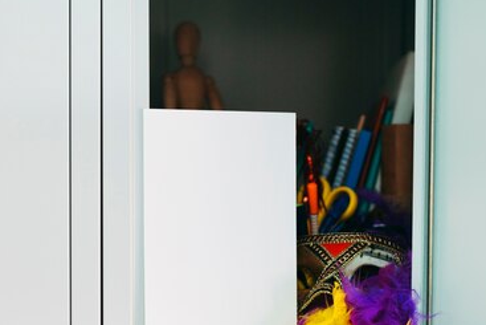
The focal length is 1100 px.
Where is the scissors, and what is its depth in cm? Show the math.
Location: (335, 204)
Endpoints: (326, 231), (342, 186)
Apparent size = sqrt((342 - 326)^2 + (231 - 186)^2) = 48 px
Real size: about 4.9 cm
Depth = focal length * real size / apparent size = 1100 * 4.9 / 48 = 112.3 cm
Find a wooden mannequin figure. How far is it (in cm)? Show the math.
Location: (190, 74)
Endpoints: (183, 21), (195, 109)
Apparent size = sqrt((195 - 183)^2 + (109 - 21)^2) = 89 px
Real size: about 9.4 cm
Depth = focal length * real size / apparent size = 1100 * 9.4 / 89 = 116.2 cm
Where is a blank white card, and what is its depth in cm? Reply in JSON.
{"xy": [220, 227], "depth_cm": 100.8}
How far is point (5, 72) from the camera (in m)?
0.969
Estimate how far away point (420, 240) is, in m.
0.986
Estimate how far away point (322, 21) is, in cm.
124.9
